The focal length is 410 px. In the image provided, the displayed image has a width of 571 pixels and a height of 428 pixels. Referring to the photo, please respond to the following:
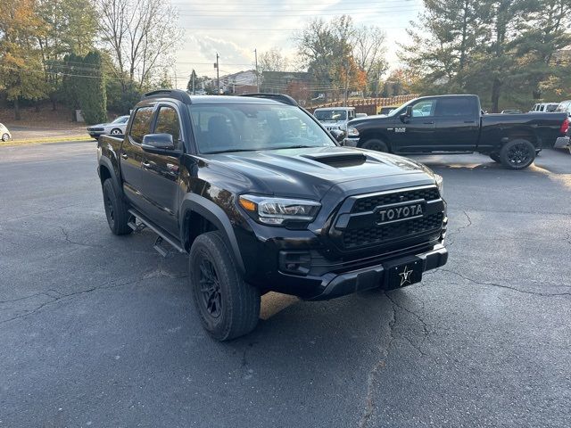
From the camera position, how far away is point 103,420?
2.38 meters

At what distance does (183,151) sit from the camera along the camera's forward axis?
3619 millimetres

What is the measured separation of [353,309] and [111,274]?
2.72 meters

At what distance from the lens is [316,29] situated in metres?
63.8

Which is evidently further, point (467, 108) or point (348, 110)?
point (348, 110)

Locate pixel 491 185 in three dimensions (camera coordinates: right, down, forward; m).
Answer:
(4.60, -0.63, 9.10)

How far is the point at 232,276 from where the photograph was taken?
287 centimetres

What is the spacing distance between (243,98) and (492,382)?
11.2ft

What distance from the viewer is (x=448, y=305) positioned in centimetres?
371

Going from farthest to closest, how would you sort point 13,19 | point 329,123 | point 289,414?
point 13,19
point 329,123
point 289,414

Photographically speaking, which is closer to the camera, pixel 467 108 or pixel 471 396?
pixel 471 396

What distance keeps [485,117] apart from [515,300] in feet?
28.2

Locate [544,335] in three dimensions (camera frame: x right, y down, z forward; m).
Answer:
(2.03, 0.95, 3.19)

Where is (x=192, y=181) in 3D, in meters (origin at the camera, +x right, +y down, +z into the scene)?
(-0.77, -0.27, 3.37)

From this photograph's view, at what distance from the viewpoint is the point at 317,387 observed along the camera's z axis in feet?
8.70

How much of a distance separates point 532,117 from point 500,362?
9.92 m

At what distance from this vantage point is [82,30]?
46719mm

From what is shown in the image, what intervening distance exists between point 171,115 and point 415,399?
3.25m

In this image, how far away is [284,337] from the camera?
324 centimetres

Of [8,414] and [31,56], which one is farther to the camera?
[31,56]

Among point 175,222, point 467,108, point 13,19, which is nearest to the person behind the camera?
point 175,222

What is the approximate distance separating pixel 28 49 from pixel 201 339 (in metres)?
50.5

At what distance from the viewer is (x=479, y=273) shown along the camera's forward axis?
442 cm
